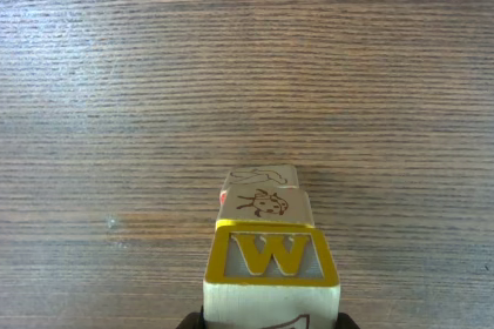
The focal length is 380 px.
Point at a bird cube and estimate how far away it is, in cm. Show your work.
Location: (271, 290)
Endpoints: (204, 306), (337, 309)
Apparent size = √((337 − 204)² + (309 − 306)²) = 133 px
Actual size ≈ 3.1 cm
Depth = focal length × actual size ÷ apparent size = 380 × 3.1 ÷ 133 = 8.9 cm
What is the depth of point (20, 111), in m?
0.16
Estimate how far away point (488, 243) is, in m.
0.18
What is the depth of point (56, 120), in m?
0.16
